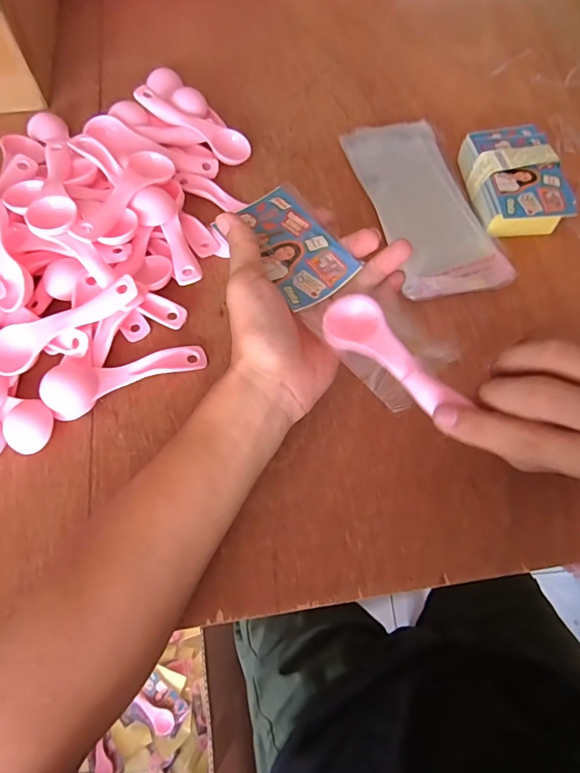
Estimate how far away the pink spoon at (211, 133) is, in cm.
42.4
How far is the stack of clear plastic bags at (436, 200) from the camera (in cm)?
40.4
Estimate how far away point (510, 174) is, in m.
0.380
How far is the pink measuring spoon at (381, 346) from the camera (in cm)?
27.3
